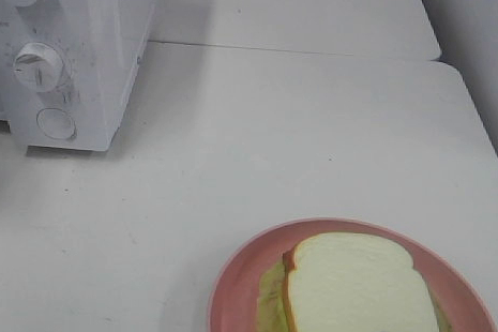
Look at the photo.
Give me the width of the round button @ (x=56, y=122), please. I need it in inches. 1.4 in.
